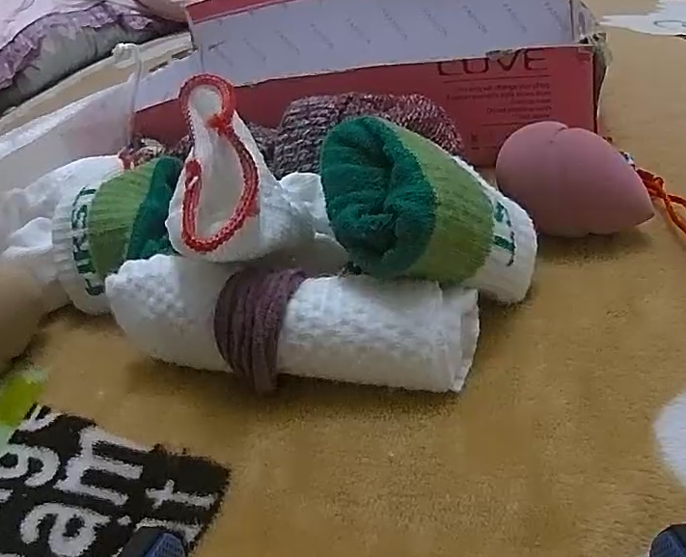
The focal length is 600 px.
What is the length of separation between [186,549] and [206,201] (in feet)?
0.266

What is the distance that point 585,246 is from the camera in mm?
183

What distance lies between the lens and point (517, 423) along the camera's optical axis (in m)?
0.131

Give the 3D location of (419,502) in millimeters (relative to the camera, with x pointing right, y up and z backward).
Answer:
(16, -47, -119)

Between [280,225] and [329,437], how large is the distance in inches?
2.19

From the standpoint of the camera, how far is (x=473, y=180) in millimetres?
151

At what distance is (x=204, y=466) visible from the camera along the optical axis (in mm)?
142

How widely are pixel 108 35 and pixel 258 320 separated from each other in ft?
3.968

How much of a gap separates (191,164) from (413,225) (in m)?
0.058

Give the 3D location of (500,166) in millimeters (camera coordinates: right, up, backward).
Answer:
(52, 38, -192)

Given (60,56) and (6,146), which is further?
(60,56)

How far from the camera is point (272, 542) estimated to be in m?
0.118

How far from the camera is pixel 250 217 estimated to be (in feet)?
0.466

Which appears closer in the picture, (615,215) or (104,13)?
(615,215)

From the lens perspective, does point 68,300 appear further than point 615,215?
Yes

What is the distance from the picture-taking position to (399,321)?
0.462 ft

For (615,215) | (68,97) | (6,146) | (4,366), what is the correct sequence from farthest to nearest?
1. (68,97)
2. (6,146)
3. (4,366)
4. (615,215)

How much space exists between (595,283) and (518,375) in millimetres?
45

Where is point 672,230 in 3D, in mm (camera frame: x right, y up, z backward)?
(110, 20, -180)

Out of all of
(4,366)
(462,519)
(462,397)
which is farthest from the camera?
(4,366)

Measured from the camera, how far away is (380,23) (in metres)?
0.381

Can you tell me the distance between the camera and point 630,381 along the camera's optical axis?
0.133 metres

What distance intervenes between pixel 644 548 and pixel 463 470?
1.71 inches
